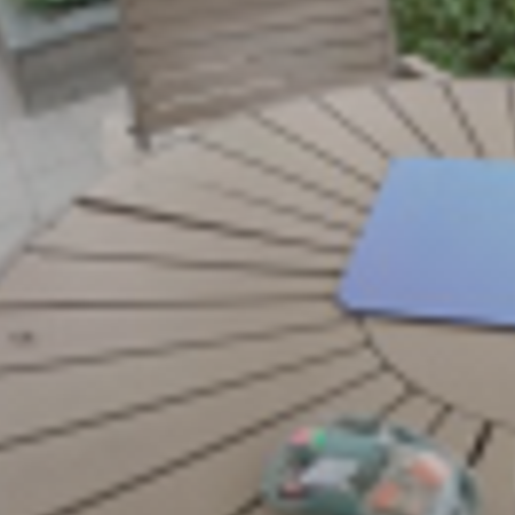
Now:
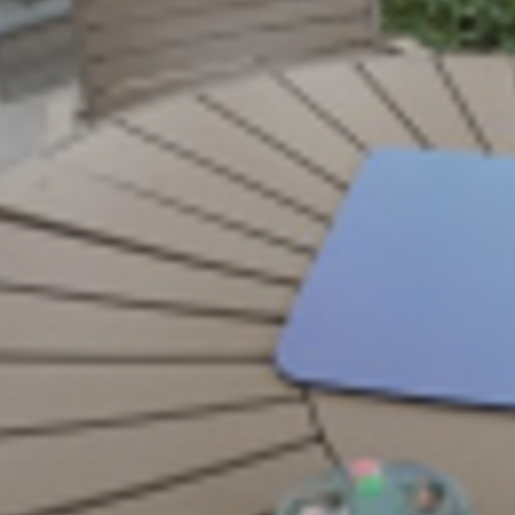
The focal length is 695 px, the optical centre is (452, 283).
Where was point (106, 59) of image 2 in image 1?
[152, 79]
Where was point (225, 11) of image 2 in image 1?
[258, 36]
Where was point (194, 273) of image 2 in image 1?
[273, 246]
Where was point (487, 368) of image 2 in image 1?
[480, 302]
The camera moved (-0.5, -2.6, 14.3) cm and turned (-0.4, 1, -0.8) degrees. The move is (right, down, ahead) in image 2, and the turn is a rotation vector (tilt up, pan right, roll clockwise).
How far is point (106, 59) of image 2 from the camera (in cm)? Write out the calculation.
Match in image 1: (152, 79)
Lens distortion: too large to triangulate
Estimated depth ≈ 85.6 cm
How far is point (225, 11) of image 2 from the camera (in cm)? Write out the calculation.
Match in image 1: (258, 36)
Lens distortion: too large to triangulate
Estimated depth ≈ 92.0 cm
